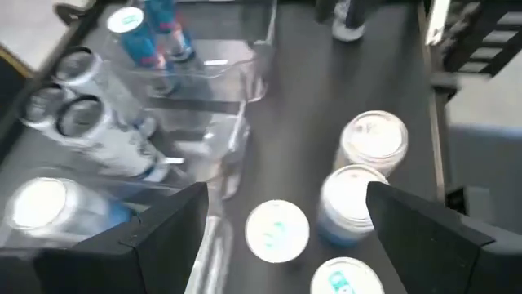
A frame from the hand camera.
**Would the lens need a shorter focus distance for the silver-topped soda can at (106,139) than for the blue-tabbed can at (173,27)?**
Yes.

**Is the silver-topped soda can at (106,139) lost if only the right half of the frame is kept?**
Yes.

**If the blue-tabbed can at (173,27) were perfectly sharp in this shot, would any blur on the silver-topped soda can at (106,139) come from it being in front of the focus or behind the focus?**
In front of the focus.

